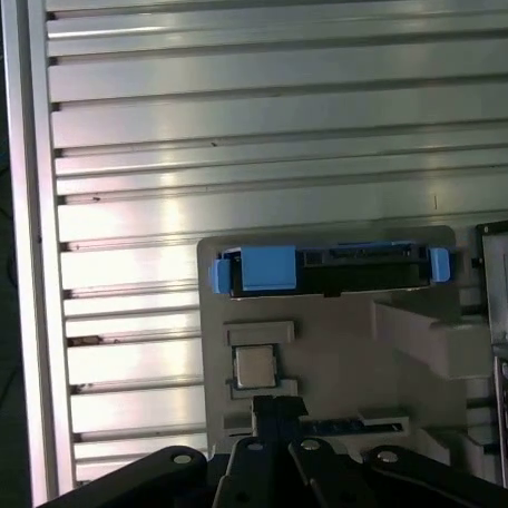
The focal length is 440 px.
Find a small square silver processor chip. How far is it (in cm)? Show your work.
Location: (255, 365)
Edge pixels: (234, 367), (275, 367)
Apparent span = 275 − 234 = 41 px
Real span ≈ 3.3 cm
Distance = focal length × real span / apparent span = 440 × 3.3 / 41 = 35.4 cm
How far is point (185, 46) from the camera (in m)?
0.377
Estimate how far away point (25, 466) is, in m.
1.181
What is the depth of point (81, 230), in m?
0.371
